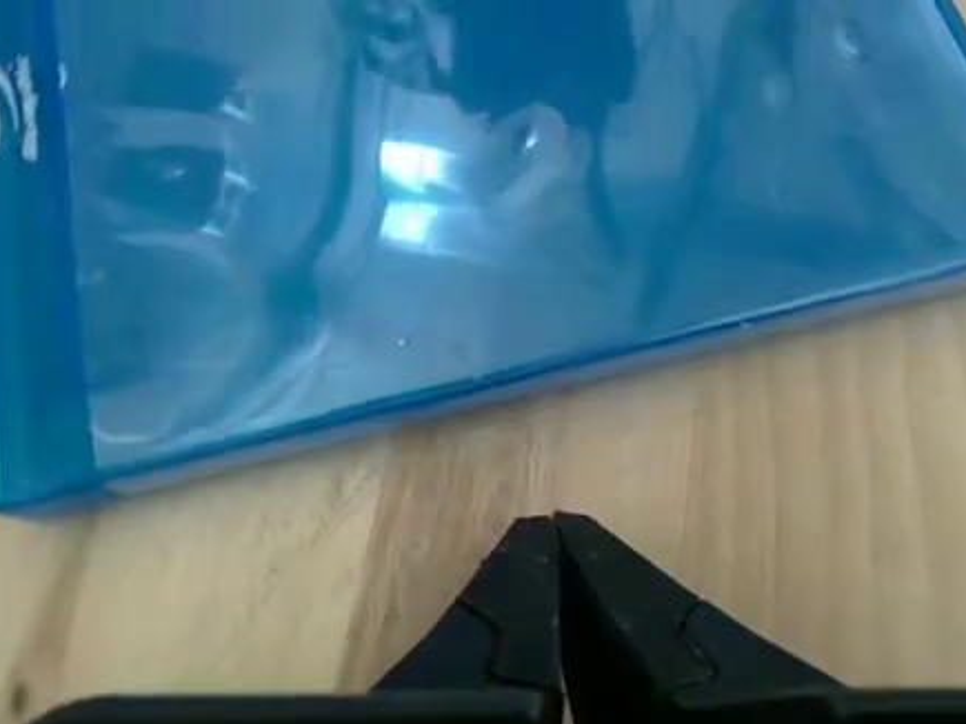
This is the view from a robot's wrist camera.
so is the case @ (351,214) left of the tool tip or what yes
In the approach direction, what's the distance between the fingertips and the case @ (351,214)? about 2.7 cm
